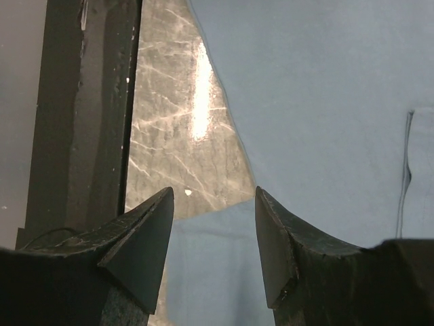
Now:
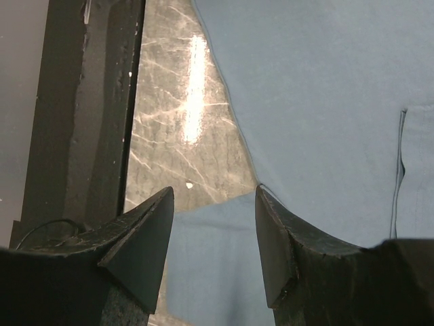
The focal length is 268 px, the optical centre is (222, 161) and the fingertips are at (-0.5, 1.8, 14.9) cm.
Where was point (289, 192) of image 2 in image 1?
[289, 199]
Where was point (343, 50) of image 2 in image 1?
[346, 49]
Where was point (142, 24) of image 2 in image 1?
[139, 28]
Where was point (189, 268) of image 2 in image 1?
[189, 276]
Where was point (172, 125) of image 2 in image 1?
[170, 131]
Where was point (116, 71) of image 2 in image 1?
[113, 77]
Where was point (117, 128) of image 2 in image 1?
[116, 135]
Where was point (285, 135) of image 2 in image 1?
[285, 140]
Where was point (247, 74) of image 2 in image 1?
[245, 77]
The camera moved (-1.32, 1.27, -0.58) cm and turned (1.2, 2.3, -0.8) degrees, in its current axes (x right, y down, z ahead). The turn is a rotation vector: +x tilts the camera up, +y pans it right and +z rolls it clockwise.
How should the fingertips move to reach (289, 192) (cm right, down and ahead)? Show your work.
Match in image 1: (289, 199)
Lens distortion: small
Corrected for the turn = (289, 199) rotated by (-1.2, -2.3, 0.8) degrees = (277, 205)
Parallax in y = 205 - 192 = 13 px
Pixels from centre = 205 - 161 = 44 px
Depth = (focal length · move down - pixels from centre · move ahead) / parallax = (268 · 1.27 - 44 · (-0.58)) / 13 = (340.36 - (-25.52)) / 13 = 365.88 / 13 = 28.1 cm
Right of the camera = (x - centre x) · depth / focal length = (289 - 222) · 28.1 / 268 = 7.0 cm
Down from the camera = (y - centre y) · depth / focal length = (192 - 161) · 28.1 / 268 = 3.3 cm
Offset = (right, down, depth) - fingertips = (7.0, 3.3, 28.1) - (-0.5, 1.8, 14.9) = (7.5, 1.5, 13.2) cm
Between the fingers? no
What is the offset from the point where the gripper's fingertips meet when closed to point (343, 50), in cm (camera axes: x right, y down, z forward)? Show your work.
Match in image 1: (346, 49)
Lens distortion: small
Corrected for the turn = (346, 49) rotated by (-1.2, -2.3, 0.8) degrees = (334, 59)
Parallax in x = 334 - 343 = -9 px, too small to triangulate
Estimated depth ≈ 29.2 cm
Right of the camera ≈ 13.4 cm
Down from the camera ≈ -12.2 cm
Offset = (right, down, depth) - fingertips = (13.4, -12.2, 29.2) - (-0.5, 1.8, 14.9) = (13.9, -14.0, 14.3) cm
Between the fingers? no
